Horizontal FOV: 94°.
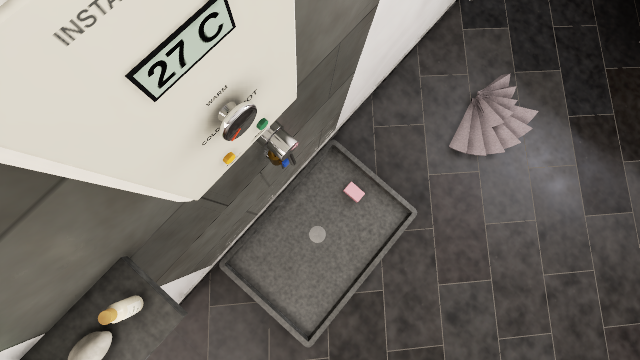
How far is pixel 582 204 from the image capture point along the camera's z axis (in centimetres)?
173.3

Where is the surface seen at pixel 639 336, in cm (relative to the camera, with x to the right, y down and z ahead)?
(173.6, 85.1, 163.2)

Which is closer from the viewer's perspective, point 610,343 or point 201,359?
point 201,359

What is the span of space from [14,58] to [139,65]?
55 millimetres

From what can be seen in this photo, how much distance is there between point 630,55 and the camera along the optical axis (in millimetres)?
1915

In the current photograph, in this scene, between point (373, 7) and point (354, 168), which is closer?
point (373, 7)

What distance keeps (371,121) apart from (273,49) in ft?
4.959

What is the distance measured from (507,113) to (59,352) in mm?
2048

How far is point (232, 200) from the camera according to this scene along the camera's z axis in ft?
3.000

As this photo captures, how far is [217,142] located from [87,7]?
199 millimetres

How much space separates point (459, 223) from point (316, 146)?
0.907m

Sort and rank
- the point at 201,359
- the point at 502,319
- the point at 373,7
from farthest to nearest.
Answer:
the point at 502,319 > the point at 201,359 > the point at 373,7

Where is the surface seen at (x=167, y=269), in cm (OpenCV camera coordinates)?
(-44.2, 26.0, 87.1)

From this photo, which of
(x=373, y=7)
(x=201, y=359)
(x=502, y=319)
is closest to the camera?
(x=373, y=7)

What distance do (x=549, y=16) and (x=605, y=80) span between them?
0.530 metres

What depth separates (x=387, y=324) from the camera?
156.0 cm

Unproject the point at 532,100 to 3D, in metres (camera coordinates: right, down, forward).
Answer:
(1.288, -0.482, 1.820)

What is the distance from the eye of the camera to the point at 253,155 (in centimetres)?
76.4

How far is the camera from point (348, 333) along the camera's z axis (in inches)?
60.69

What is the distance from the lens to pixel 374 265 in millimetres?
1556

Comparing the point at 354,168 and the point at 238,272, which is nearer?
the point at 238,272

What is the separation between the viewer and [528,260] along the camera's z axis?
5.449ft

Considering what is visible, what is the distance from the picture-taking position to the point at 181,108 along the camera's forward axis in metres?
0.227
